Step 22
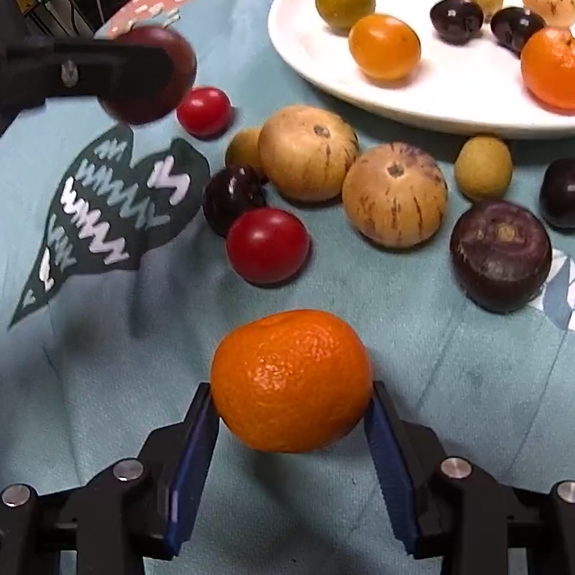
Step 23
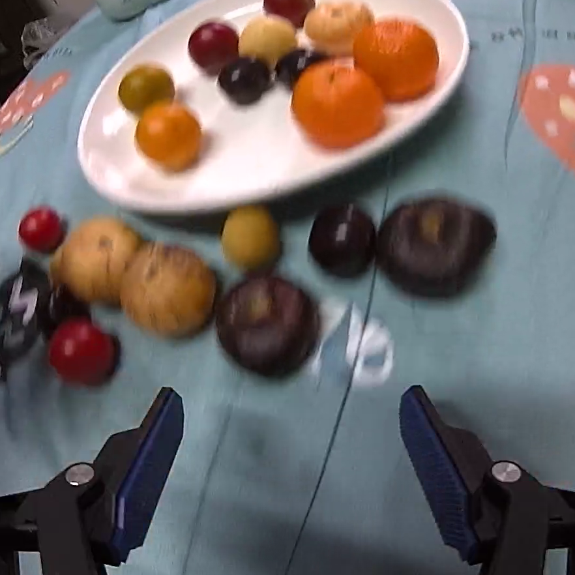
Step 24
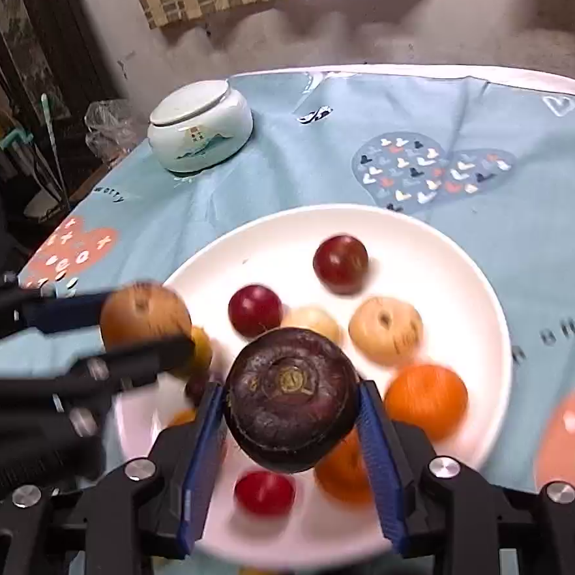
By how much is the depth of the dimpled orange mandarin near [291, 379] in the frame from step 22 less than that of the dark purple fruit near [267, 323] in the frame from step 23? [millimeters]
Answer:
50mm
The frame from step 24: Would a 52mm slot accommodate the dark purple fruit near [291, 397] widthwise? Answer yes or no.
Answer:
yes
